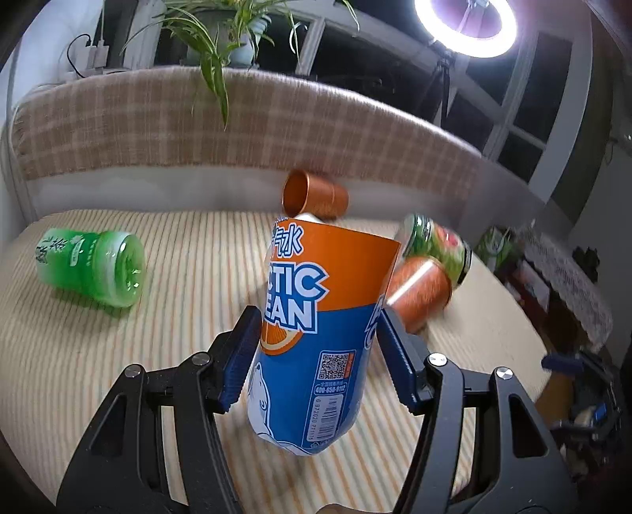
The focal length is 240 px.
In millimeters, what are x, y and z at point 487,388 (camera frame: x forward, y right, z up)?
(61, 61, -49)

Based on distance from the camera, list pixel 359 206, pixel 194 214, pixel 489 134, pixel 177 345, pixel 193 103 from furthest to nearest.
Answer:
pixel 489 134 → pixel 359 206 → pixel 194 214 → pixel 193 103 → pixel 177 345

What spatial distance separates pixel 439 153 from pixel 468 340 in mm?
346

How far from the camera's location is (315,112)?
292mm

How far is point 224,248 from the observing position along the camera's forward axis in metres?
0.27

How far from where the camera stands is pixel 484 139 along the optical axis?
1.43 meters

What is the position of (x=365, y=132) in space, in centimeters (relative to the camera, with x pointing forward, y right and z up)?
(33.7, 7.5, 18.0)

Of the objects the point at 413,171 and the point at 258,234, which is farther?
the point at 413,171

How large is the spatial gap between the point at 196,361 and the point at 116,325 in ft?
0.51

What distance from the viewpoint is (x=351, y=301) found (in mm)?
89

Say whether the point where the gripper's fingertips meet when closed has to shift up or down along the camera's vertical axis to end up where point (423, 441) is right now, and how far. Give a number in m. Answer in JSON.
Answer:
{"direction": "down", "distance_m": 0.017}

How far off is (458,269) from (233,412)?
0.29 meters

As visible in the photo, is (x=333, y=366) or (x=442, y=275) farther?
(x=442, y=275)

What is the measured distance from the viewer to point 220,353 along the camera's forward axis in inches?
3.13

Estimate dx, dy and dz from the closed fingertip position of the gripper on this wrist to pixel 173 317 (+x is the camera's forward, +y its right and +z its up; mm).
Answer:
(51, -126, -24)

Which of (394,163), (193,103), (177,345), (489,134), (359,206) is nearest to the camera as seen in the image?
(177,345)

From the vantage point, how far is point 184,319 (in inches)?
7.26

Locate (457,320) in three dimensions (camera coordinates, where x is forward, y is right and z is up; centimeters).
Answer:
(28.1, 19.1, -9.5)

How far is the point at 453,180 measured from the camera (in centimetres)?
46.8

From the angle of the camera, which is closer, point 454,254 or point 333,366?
point 333,366

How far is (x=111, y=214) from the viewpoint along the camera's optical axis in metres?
0.25

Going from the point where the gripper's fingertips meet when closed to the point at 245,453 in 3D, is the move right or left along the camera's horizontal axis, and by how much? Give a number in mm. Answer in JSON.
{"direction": "left", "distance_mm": 48}

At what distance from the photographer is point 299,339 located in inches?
3.49

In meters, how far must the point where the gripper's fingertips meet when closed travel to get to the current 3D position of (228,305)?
0.12

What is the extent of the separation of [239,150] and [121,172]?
0.585ft

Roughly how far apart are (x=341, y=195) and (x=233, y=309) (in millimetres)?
234

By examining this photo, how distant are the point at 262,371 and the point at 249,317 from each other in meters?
0.03
